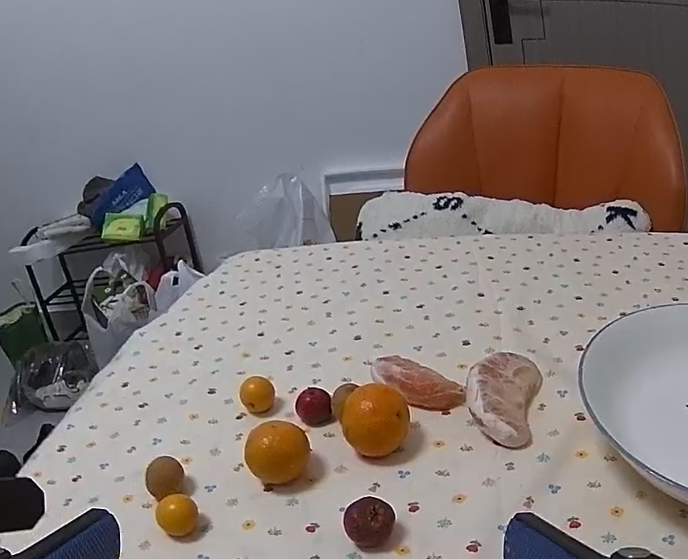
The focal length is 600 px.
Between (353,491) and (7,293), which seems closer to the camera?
(353,491)

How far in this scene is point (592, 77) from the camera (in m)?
0.896

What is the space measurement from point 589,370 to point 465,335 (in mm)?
144

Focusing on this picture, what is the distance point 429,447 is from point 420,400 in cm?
4.0

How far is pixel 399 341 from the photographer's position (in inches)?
18.87

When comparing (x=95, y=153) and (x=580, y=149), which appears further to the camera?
(x=95, y=153)

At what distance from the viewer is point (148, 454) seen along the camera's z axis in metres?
0.387

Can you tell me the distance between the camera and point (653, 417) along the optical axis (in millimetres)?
336

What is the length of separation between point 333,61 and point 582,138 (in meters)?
1.078

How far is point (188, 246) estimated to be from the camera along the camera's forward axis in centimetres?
209.9

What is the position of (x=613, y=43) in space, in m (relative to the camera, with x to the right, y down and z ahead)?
(0.802, -0.732, 1.584)

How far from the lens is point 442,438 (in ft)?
1.188

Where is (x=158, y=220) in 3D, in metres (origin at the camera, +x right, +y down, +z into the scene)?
(-0.603, -0.205, 1.914)

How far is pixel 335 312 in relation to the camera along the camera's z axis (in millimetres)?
542

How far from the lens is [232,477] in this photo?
0.354 metres

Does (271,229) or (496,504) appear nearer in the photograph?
(496,504)

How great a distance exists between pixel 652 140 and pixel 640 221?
12.9 centimetres

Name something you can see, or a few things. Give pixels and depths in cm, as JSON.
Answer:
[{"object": "glossy white bowl", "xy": [647, 340], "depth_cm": 37.8}]
